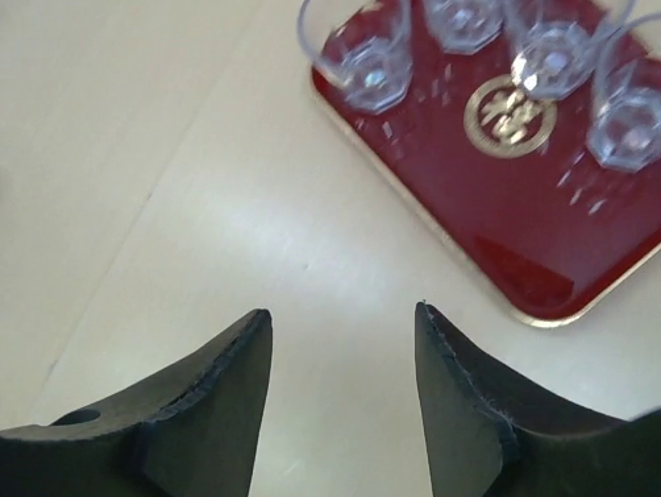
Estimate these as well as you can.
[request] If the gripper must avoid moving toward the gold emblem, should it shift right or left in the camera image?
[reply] Left
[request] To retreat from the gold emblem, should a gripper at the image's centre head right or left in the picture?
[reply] Left
